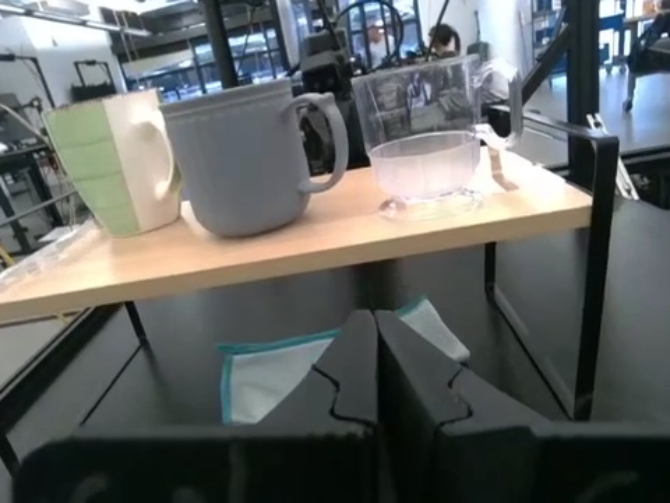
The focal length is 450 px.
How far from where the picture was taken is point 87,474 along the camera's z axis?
0.04 meters

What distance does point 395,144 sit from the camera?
0.847 feet

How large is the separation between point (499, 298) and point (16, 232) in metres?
4.48

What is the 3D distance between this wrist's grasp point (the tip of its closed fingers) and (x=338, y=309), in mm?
378

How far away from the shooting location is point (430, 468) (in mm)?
64

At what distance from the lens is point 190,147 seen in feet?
0.91

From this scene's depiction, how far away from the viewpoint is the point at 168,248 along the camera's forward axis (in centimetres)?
30.7

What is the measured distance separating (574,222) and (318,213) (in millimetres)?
159

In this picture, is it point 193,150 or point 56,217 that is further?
point 56,217

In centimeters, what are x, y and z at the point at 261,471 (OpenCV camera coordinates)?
(-0.6, 1.7, 3.5)

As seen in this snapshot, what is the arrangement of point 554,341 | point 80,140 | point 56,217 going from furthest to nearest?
point 56,217
point 554,341
point 80,140

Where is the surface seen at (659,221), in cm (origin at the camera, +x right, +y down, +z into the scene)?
(37.7, -3.5, 52.2)

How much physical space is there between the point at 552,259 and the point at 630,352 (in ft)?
0.56

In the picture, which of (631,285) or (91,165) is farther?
(631,285)

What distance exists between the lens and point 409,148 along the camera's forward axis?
255 millimetres

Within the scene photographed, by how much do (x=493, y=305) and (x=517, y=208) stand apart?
19.7 centimetres

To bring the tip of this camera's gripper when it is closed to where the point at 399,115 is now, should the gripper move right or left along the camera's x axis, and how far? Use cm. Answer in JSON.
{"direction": "right", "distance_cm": 2.6}

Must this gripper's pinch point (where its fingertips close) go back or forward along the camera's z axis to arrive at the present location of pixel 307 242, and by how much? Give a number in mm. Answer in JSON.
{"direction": "forward", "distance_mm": 161}

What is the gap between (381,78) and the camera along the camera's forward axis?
9.77 inches

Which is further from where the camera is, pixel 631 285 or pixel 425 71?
pixel 631 285

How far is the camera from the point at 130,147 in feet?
1.08

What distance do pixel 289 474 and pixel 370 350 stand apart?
0.05 m

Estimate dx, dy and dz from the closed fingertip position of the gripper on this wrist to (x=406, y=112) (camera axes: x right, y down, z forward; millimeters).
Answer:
(30, -96, 139)

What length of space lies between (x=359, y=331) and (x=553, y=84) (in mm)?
806

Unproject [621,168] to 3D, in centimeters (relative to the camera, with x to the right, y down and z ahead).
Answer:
(40.6, -11.8, 63.8)

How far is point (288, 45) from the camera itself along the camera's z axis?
3.393ft

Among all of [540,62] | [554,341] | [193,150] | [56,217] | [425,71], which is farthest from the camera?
[56,217]
